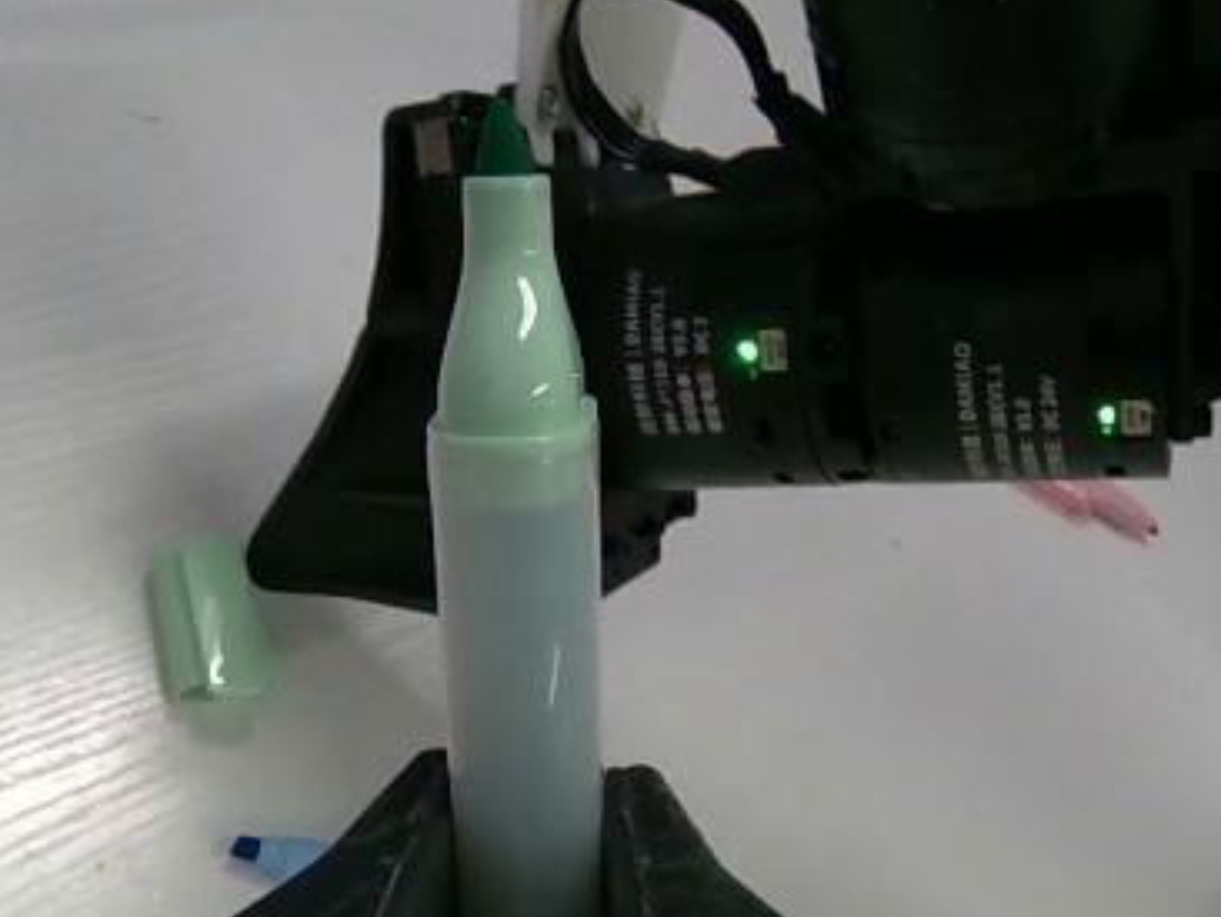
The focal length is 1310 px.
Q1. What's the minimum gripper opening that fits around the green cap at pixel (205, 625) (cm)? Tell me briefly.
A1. Around 2.3 cm across.

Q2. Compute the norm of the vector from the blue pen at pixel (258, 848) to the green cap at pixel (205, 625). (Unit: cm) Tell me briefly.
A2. About 5.5 cm, straight-line.

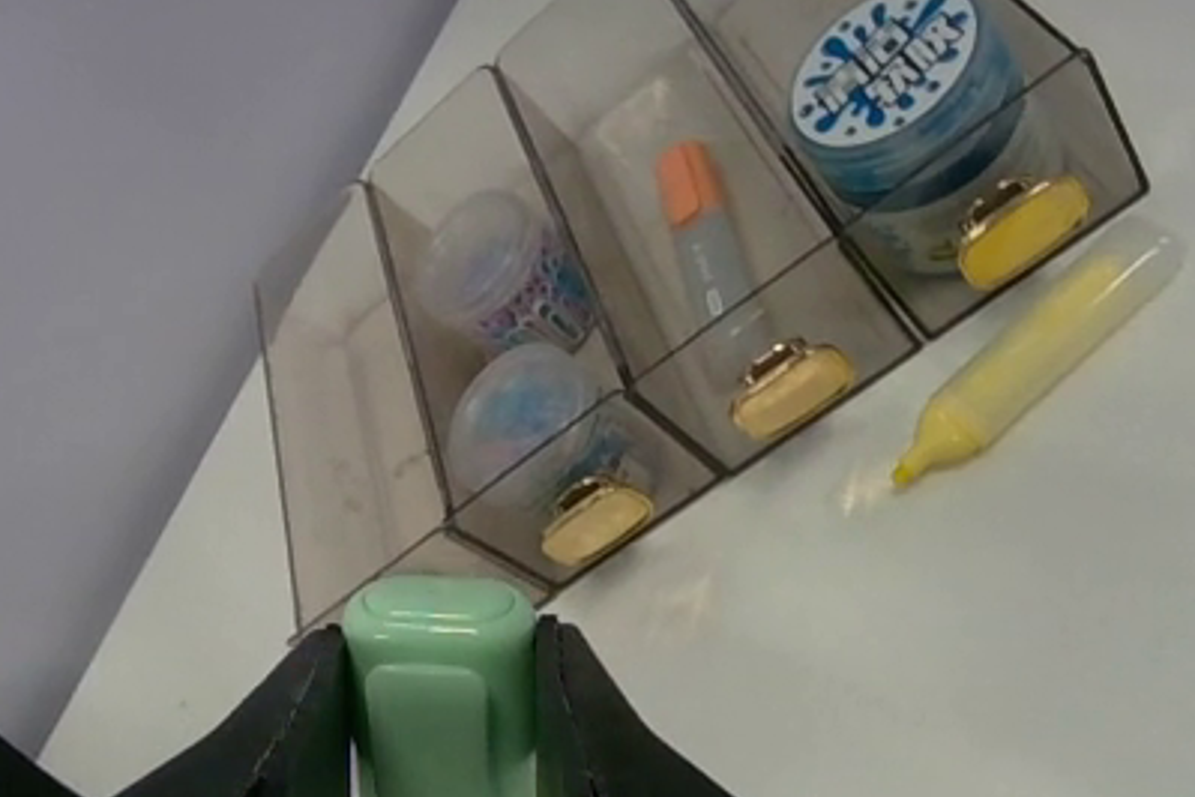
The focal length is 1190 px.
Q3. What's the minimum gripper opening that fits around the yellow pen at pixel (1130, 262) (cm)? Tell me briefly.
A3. Around 2.1 cm across.

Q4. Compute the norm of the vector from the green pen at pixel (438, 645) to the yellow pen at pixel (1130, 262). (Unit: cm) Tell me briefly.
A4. About 29.2 cm, straight-line.

